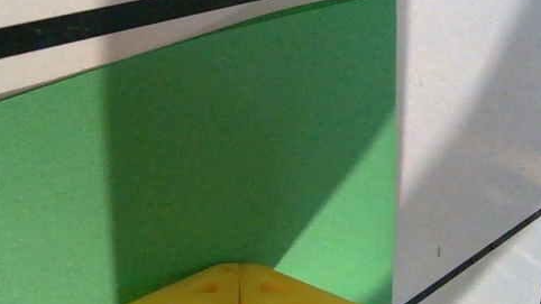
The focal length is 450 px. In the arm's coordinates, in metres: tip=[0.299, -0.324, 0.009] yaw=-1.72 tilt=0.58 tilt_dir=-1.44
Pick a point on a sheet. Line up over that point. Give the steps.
Sheet: at (207, 156)
Where the gripper would land: (232, 285)
Offset right in the image ~ -0.007 m
Offset up in the image ~ 0.032 m
Image right, in the arm's axes = (cos(yaw), sin(yaw)) = (cos(-1.72), sin(-1.72)) = (-0.149, -0.989)
Image up, in the arm's axes = (-sin(yaw), cos(yaw)) = (0.989, -0.149)
Move = offset right * image right + offset up * image up = -0.007 * (-0.149, -0.989) + 0.032 * (0.989, -0.149) = (0.033, 0.002) m
Goal = tip + move = (0.299, -0.324) + (0.033, 0.002) = (0.332, -0.322) m
Distance to move = sqrt(0.033**2 + 0.002**2) = 0.033 m
Already lined up (within 0.02 m)? 0.033 >= 0.02, so no
